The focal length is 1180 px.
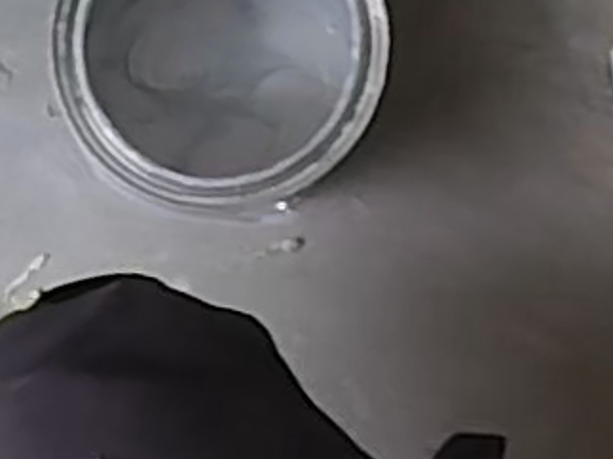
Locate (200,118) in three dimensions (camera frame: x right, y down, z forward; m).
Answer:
(-0.061, -0.064, 0.669)

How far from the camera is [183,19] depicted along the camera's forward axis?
0.666m

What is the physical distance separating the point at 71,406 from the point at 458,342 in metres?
0.317

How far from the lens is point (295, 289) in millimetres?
670

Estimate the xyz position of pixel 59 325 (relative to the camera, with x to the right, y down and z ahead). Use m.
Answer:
(-0.093, 0.036, 0.442)

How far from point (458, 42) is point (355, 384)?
7.96 inches

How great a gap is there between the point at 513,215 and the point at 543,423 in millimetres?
117

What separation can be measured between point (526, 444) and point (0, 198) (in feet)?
1.073

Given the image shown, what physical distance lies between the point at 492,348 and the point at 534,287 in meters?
0.041

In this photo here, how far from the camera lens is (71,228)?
67.0 centimetres

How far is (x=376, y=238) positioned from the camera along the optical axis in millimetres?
677

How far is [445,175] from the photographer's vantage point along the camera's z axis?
67.9 cm

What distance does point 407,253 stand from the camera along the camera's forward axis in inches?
26.69

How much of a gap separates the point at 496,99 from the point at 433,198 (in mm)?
66

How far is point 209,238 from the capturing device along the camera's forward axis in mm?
665

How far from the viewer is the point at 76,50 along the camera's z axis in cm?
52.8

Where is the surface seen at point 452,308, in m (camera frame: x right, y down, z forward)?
(0.082, 0.044, 0.680)

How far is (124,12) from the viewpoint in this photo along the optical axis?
0.654 meters
